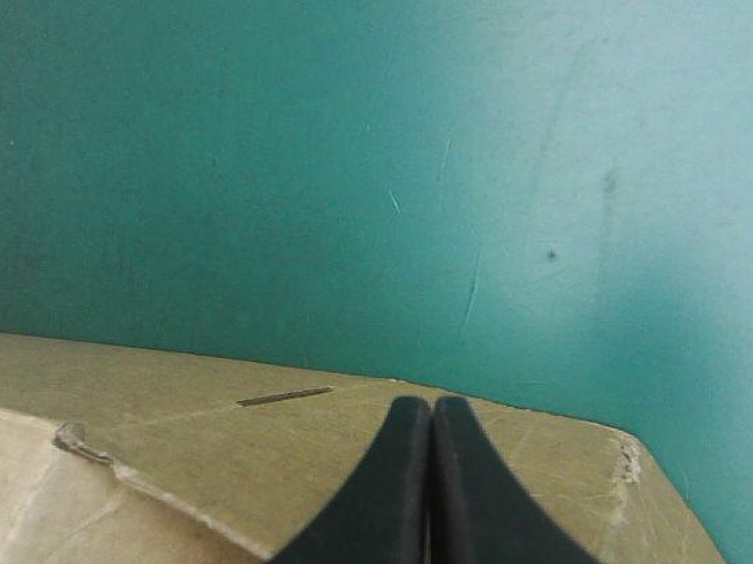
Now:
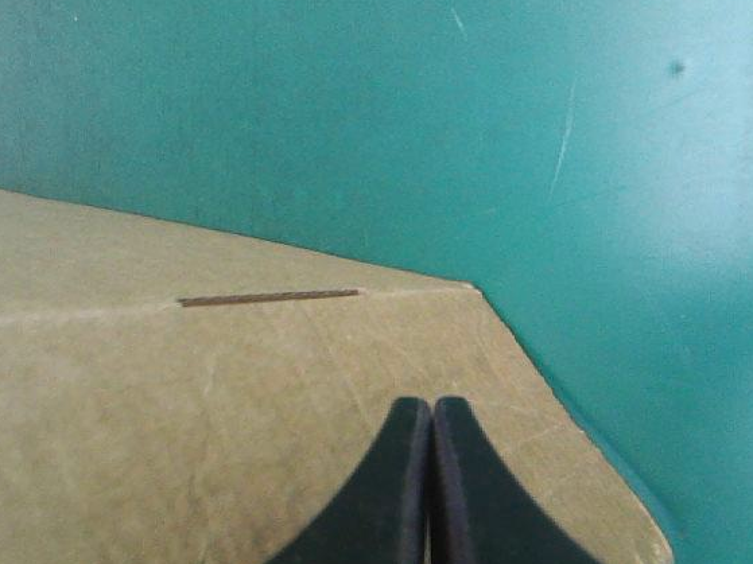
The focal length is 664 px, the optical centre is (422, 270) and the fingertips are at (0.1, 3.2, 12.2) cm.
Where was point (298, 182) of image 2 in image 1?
[244, 310]
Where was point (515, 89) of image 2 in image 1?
[436, 253]
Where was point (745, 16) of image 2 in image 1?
[595, 227]
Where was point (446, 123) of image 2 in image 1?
[379, 272]
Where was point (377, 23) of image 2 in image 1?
[324, 193]
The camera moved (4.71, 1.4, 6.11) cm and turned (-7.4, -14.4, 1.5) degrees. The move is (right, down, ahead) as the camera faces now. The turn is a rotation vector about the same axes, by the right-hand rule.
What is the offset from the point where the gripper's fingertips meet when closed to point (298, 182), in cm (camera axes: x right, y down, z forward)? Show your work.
In image 1: (244, 310)
Lens distortion: small
Corrected for the turn = (244, 310) rotated by (7.4, 14.4, -1.5) degrees = (415, 226)
Parallax in x = 415 - 298 = 117 px
Pixels from centre = 415 - 422 = -7 px
Depth = (focal length · move right - pixels from centre · move ahead) / parallax = (664 · 4.71 - (-7) · 6.11) / 117 = (3127.44 - (-42.77)) / 117 = 3170.21 / 117 = 27.1 cm
Right of the camera = (x - centre x) · depth / focal length = (298 - 422) · 27.1 / 664 = -5.1 cm
Down from the camera = (y - centre y) · depth / focal length = (182 - 270) · 27.1 / 664 = -3.6 cm
From the fingertips = (right, down, depth) - fingertips = (-5.1, -3.6, 27.1) - (0.1, 3.2, 12.2) = (-5.2, -6.8, 14.9) cm
Between the fingers? no
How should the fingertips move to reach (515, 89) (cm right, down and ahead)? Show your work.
In image 1: (436, 253)
Lens distortion: small
Corrected for the turn = (436, 253) rotated by (7.4, 14.4, -1.5) degrees = (607, 161)
Parallax in x = 607 - 515 = 92 px
Pixels from centre = 607 - 422 = 185 px
Depth = (focal length · move right - pixels from centre · move ahead) / parallax = (664 · 4.71 - 185 · 6.11) / 92 = (3127.44 - 1130.35) / 92 = 1997.09 / 92 = 21.7 cm
Right of the camera = (x - centre x) · depth / focal length = (515 - 422) · 21.7 / 664 = 3.0 cm
Down from the camera = (y - centre y) · depth / focal length = (89 - 270) · 21.7 / 664 = -5.9 cm
From the fingertips = (right, down, depth) - fingertips = (3.0, -5.9, 21.7) - (0.1, 3.2, 12.2) = (2.9, -9.1, 9.5) cm
Between the fingers? no
